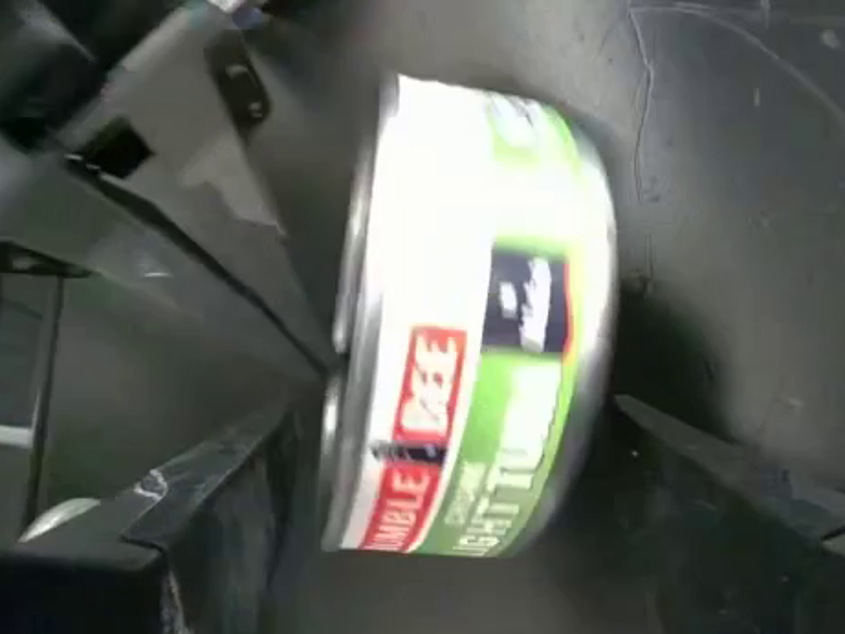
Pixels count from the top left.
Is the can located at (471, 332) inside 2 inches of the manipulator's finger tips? yes
